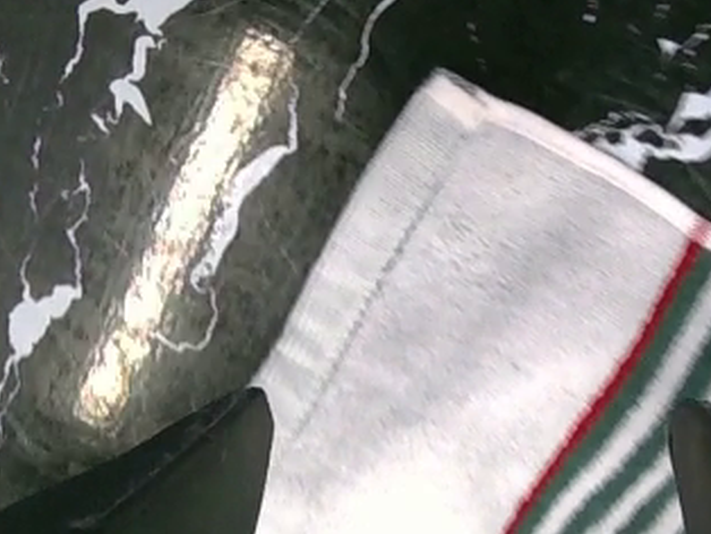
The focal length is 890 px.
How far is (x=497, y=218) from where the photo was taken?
23.9 cm

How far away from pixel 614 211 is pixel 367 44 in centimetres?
7.9

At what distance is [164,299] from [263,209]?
0.039 m

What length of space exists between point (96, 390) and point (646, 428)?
161mm

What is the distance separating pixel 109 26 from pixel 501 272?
0.392 ft

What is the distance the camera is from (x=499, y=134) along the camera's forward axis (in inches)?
9.18

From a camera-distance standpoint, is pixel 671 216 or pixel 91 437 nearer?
pixel 671 216

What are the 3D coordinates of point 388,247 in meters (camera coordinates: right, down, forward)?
(0.009, -0.005, 0.243)

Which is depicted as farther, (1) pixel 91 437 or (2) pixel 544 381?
(1) pixel 91 437

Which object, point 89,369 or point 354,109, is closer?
point 354,109

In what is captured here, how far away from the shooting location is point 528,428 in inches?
9.65

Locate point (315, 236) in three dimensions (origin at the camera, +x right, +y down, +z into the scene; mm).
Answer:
(-10, -8, 249)

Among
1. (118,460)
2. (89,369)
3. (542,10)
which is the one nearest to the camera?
(118,460)

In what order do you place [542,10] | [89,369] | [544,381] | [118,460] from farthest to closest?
1. [89,369]
2. [544,381]
3. [542,10]
4. [118,460]

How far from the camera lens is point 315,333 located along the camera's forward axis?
252 mm

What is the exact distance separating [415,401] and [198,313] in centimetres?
6.6

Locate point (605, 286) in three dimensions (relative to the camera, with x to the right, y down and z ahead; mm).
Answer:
(70, 5, 240)

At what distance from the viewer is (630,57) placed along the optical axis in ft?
0.739

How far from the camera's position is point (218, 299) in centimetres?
25.6

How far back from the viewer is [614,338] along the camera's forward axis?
0.798 ft

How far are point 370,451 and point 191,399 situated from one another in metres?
0.056

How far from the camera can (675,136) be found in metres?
0.230

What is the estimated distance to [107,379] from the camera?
10.50 inches
